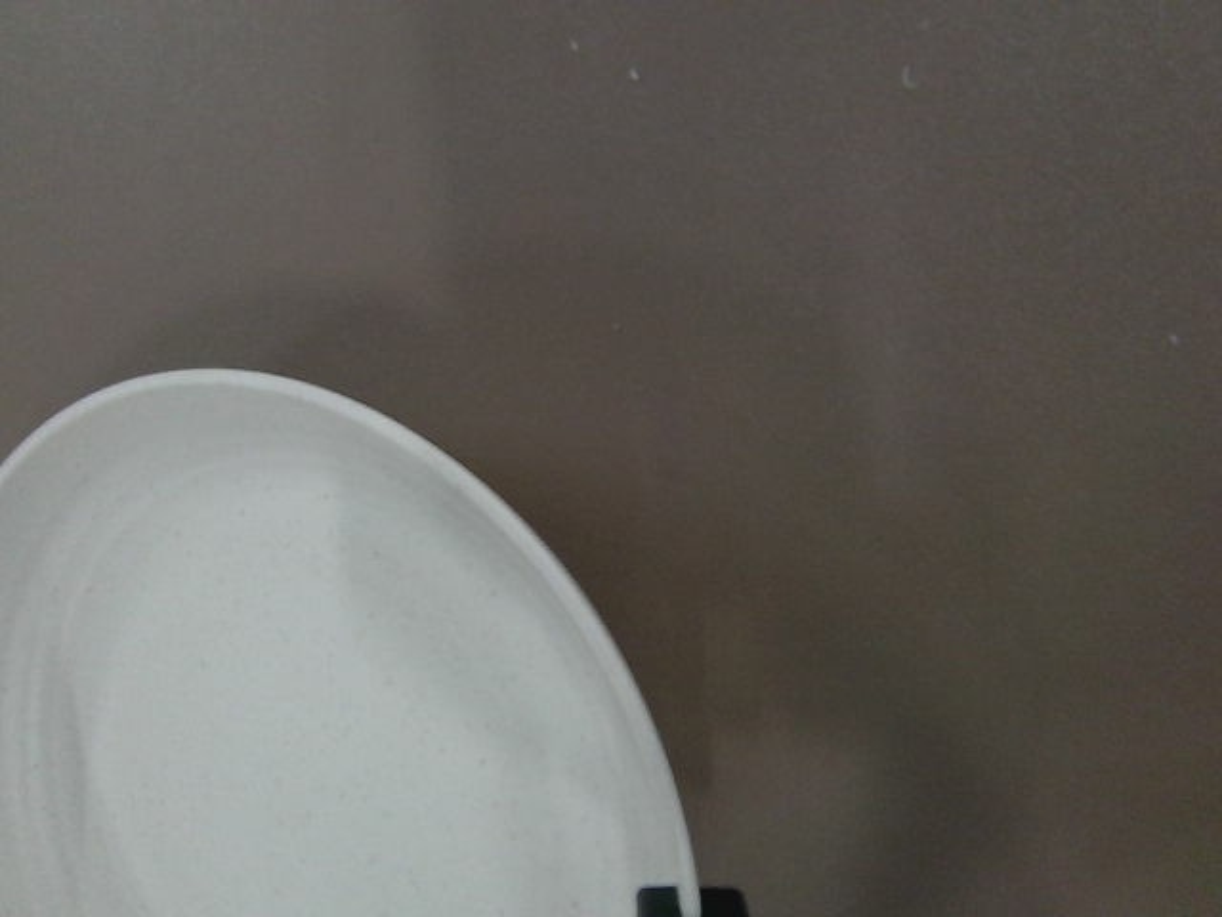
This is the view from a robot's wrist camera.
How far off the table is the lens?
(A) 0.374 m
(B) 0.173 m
(B) 0.173 m
